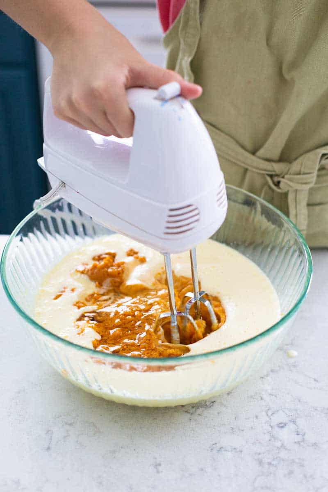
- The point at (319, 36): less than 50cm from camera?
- no
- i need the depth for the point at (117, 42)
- 0.62m
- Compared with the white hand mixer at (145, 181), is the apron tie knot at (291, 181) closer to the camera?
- no
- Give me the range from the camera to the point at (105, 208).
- 0.64m
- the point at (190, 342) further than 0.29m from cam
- yes
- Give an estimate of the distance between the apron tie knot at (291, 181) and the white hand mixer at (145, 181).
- 0.28m
